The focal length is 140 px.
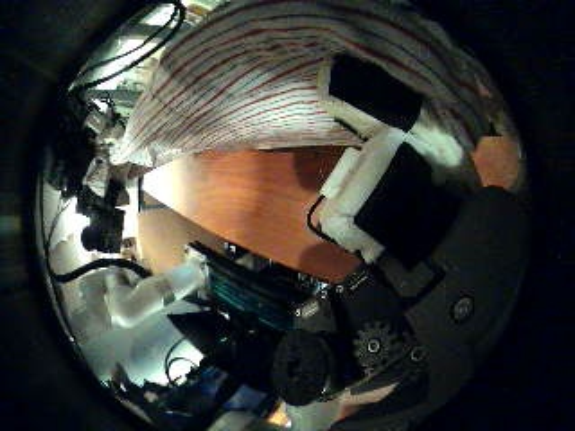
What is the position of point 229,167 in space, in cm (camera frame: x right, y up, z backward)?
(-9.6, 7.9, -22.5)

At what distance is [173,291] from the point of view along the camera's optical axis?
27.5 centimetres

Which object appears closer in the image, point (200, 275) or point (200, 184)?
point (200, 184)

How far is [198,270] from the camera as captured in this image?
0.371 metres

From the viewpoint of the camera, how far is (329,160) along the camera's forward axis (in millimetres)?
157

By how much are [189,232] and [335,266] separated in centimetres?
203.7

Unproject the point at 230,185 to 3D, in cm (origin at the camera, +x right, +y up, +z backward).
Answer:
(-9.2, 4.6, -22.8)

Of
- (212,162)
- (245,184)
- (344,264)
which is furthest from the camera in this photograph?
(212,162)

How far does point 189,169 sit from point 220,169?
0.121m

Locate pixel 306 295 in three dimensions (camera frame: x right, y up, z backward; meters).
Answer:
(0.055, -0.195, -0.285)

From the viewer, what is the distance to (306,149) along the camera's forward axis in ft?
0.549

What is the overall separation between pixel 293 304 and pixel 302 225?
0.206m

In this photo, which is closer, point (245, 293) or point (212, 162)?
point (212, 162)

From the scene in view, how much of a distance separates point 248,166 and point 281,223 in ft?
0.344

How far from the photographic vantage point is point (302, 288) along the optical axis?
0.305 metres

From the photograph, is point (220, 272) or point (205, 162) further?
point (220, 272)

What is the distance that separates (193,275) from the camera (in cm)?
35.0

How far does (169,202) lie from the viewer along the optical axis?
0.350 m

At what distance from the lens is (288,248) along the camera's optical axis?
0.195 metres

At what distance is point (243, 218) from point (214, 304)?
408 mm

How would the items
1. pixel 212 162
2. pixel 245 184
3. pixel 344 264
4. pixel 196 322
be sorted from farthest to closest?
pixel 196 322 → pixel 212 162 → pixel 245 184 → pixel 344 264

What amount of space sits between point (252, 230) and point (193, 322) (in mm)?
423

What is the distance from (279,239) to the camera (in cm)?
20.0
